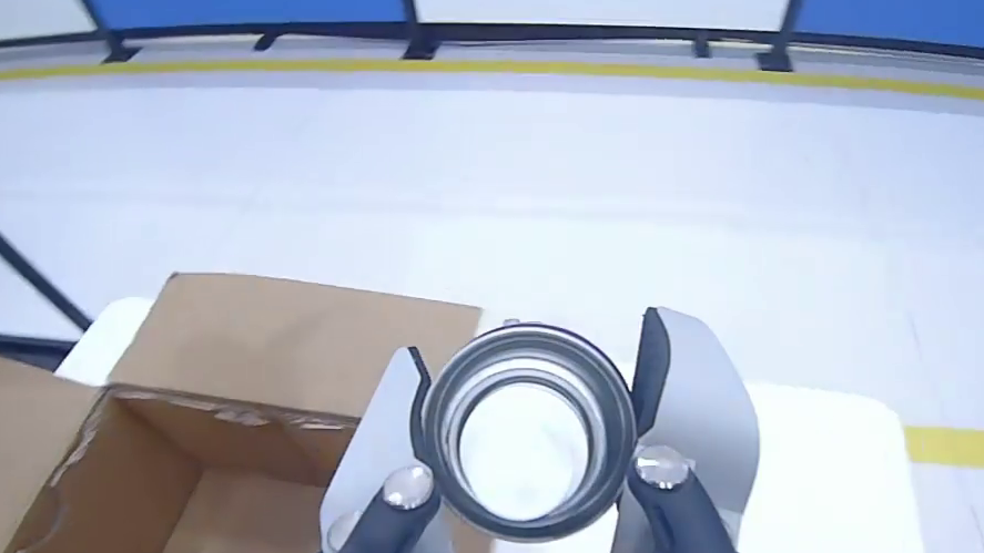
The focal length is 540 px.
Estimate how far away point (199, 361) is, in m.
0.434
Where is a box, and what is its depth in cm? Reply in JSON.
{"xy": [135, 509], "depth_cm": 47.0}
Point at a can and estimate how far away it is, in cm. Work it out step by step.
Pixel: (527, 452)
Edges: (454, 357), (606, 509)
Size in the image = sqrt((606 - 454)^2 + (509 - 357)^2) = 215 px
Physical size ≈ 4.2 cm
Distance from the camera = focal length * physical size / size in the image = 540 * 4.2 / 215 = 10.5 cm
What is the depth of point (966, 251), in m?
1.561
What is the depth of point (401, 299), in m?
0.460
